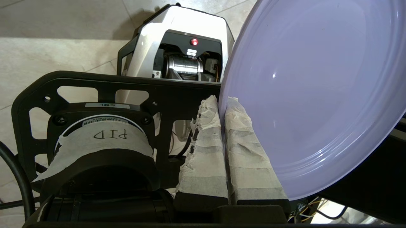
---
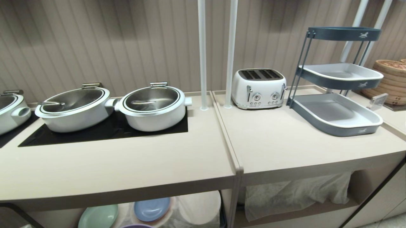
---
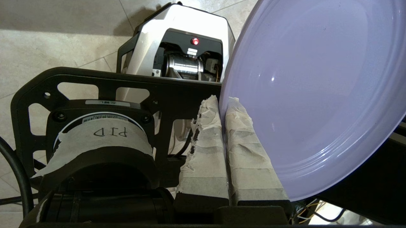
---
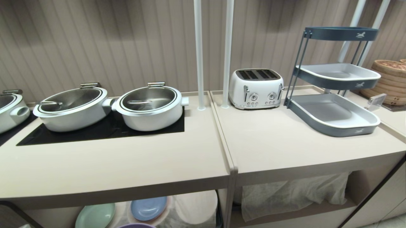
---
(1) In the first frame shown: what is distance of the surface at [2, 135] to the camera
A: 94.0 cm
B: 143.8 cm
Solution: A: 94.0 cm
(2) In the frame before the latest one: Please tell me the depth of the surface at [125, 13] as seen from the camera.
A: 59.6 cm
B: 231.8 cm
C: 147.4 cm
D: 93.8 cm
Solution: D: 93.8 cm
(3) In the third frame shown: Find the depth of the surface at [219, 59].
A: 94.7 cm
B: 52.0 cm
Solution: A: 94.7 cm
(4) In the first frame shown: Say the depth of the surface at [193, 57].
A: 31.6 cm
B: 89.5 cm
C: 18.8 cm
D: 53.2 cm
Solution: B: 89.5 cm
